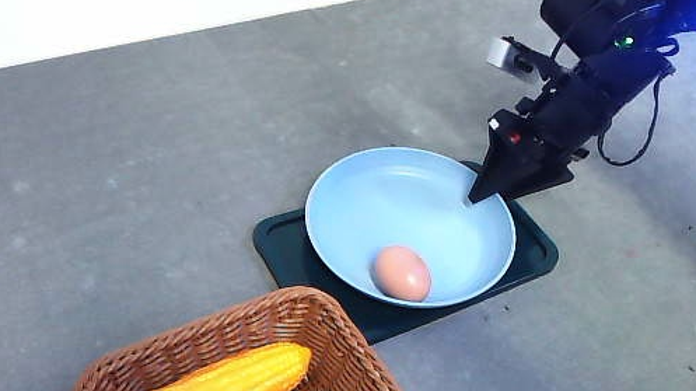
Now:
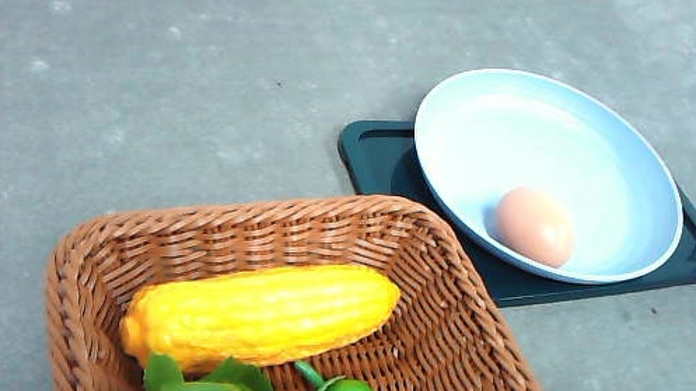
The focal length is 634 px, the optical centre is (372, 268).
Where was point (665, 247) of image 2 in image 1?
[504, 260]
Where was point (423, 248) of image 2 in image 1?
[319, 318]
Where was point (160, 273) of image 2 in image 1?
[144, 384]
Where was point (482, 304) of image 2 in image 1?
[362, 351]
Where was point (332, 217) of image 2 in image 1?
[252, 314]
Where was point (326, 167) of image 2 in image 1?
[248, 262]
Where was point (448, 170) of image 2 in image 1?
[339, 239]
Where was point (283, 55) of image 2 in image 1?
[198, 177]
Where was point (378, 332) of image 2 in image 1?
[303, 382]
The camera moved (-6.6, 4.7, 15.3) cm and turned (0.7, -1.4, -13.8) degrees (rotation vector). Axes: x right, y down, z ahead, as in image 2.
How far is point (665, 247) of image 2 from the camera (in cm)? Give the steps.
In image 1: (504, 260)
Lens distortion: small
With the camera's turn undone = (504, 260) rotated by (-0.7, 1.4, 13.8) degrees = (517, 301)
Parallax in x = 517 - 665 = -148 px
Pixels from centre = 517 - 372 = 145 px
Depth = (focal length * move right - pixels from centre * move ahead) / parallax = (634 * (-6.6) - 145 * 15.3) / (-148) = (-4184.4 - 2218.5) / (-148) = -6402.9 / (-148) = 43.3 cm
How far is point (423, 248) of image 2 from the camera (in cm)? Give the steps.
In image 1: (319, 318)
Lens distortion: small
With the camera's turn undone = (319, 318) rotated by (-0.7, 1.4, 13.8) degrees = (323, 313)
Parallax in x = 323 - 423 = -100 px
Pixels from centre = 323 - 372 = -49 px
Depth = (focal length * move right - pixels from centre * move ahead) / parallax = (634 * (-6.6) - (-49) * 15.3) / (-100) = (-4184.4 - (-749.7)) / (-100) = -3434.7 / (-100) = 34.3 cm
